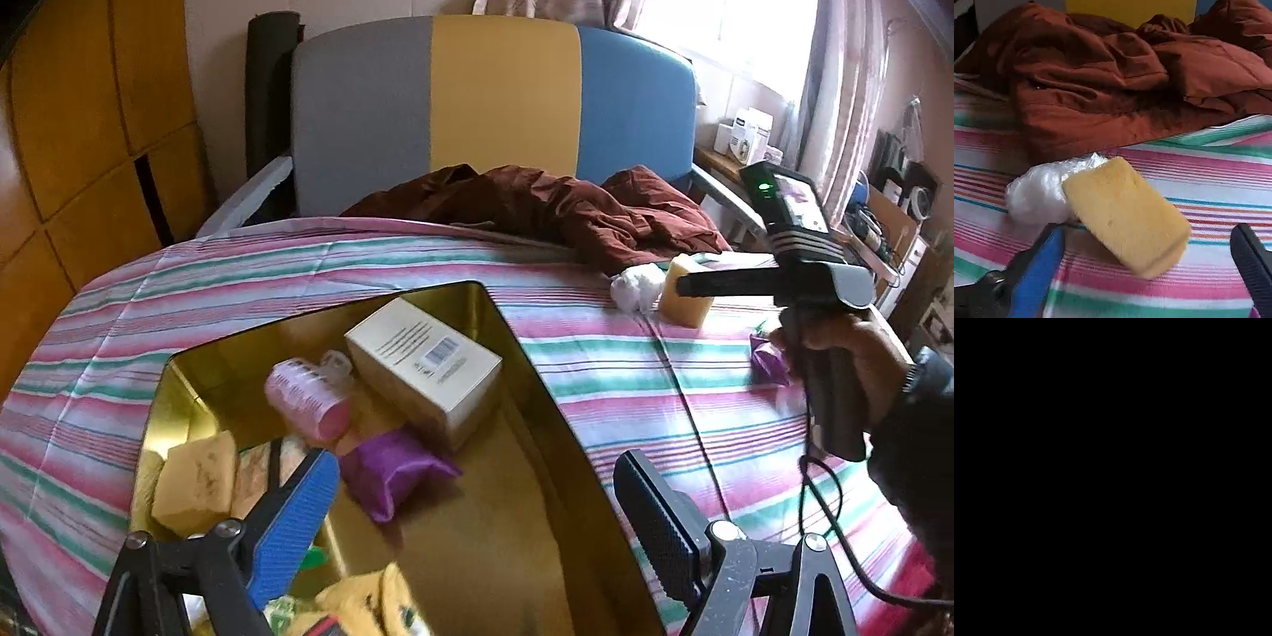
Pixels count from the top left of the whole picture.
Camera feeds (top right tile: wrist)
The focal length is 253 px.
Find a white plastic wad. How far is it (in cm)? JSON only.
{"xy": [1038, 193], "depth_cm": 13.8}
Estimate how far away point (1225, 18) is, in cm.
38.1
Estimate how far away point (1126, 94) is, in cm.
20.1
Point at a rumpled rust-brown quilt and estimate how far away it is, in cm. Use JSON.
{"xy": [1144, 74], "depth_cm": 19.9}
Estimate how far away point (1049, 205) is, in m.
0.14
